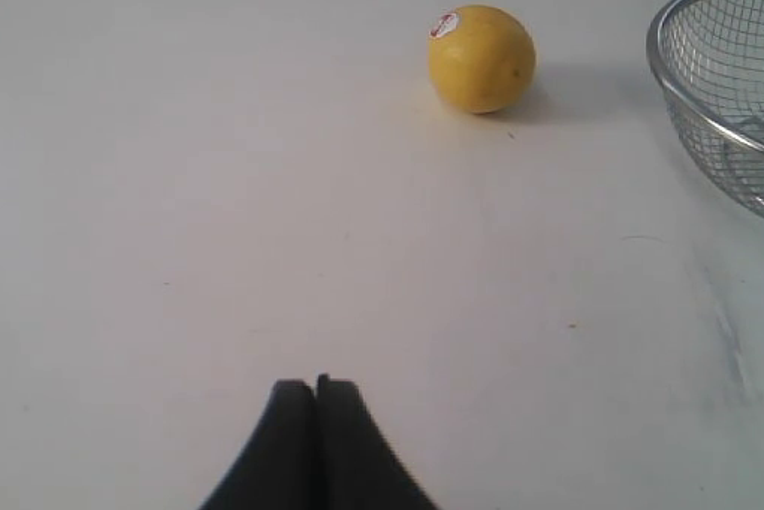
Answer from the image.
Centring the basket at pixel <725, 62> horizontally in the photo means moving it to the left.
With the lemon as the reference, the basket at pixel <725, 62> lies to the right in the picture.
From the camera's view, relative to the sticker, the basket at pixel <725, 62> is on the right.
